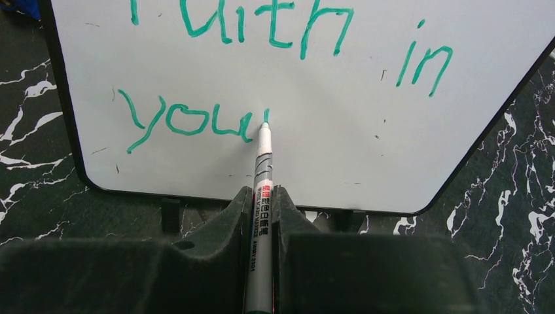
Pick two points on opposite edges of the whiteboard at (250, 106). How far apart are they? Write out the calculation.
Physical size ≈ 29.2 cm
Edge pixels: (65, 106), (501, 106)
Size in the image = 501 − 65 = 436 px
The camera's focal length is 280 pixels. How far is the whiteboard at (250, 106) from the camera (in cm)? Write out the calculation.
Distance = focal length × physical size / size in the image = 280 × 29.2 / 436 = 18.8 cm
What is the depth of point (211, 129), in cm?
19.1
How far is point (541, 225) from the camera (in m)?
0.351
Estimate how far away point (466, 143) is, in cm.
22.1
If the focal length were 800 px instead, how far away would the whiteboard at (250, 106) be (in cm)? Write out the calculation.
Distance = focal length × physical size / size in the image = 800 × 29.2 / 436 = 53.6 cm
